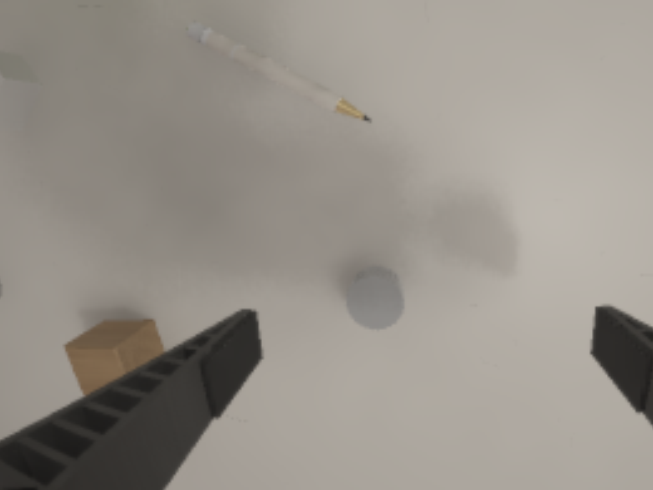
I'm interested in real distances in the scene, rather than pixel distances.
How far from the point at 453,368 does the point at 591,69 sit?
0.506 feet

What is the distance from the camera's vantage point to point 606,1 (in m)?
0.145

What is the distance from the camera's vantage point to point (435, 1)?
0.532 feet

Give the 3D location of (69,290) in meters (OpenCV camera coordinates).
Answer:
(-0.156, 0.034, 0.236)

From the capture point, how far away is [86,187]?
0.714 feet

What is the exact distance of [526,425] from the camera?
20.1cm

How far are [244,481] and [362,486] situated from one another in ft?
0.233

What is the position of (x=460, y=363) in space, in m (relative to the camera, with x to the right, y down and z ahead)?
(0.061, 0.058, 0.198)

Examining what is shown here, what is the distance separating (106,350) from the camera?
0.190 meters

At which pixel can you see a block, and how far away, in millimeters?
(111, 350), 190 millimeters

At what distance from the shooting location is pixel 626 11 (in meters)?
0.144

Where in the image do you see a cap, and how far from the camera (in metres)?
(375, 297), 0.181 metres

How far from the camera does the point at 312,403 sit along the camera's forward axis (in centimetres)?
21.8

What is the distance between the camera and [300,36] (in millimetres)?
178

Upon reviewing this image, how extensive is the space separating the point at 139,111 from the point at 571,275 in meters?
0.222
